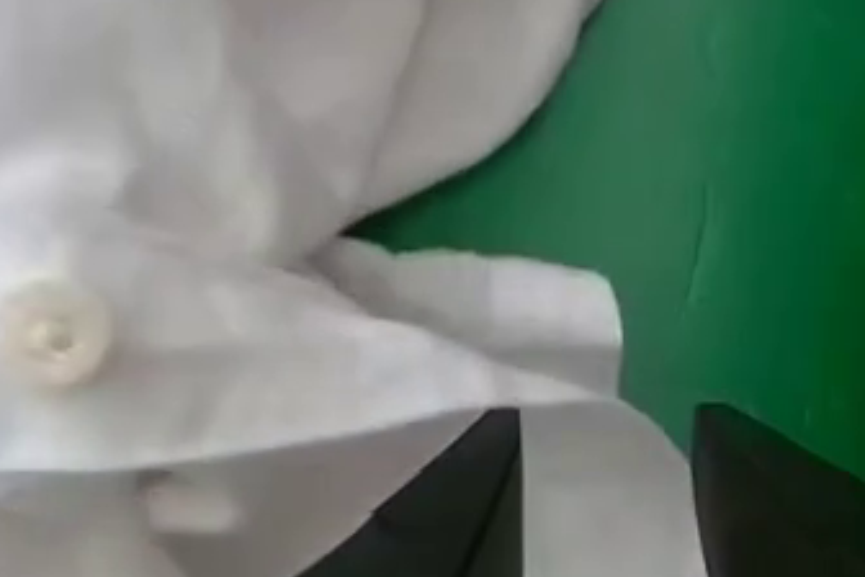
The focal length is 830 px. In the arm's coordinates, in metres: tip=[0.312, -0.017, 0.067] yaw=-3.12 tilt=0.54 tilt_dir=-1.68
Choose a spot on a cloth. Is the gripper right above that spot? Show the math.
Cloth: at (83, 70)
Going straight down, the gripper lands at: (555, 462)
Offset right in the picture ≈ -0.080 m
Offset up in the picture ≈ 0.063 m
Picture right, in the arm's axes = (cos(yaw), sin(yaw)) = (cos(-3.12), sin(-3.12)) = (-1.000, -0.022)
Picture up, in the arm's axes = (-sin(yaw), cos(yaw)) = (0.022, -1.000)
Move = offset right × picture right + offset up × picture up = -0.080 × (-1.000, -0.022) + 0.063 × (0.022, -1.000) = (0.081, -0.061) m
New position = tip + move = (0.312, -0.017) + (0.081, -0.061) = (0.393, -0.078) m
Distance to move = √(0.081² + (-0.061)²) = 0.101 m
Lined up (within 0.02 m)? 0.101 ≥ 0.02, so no
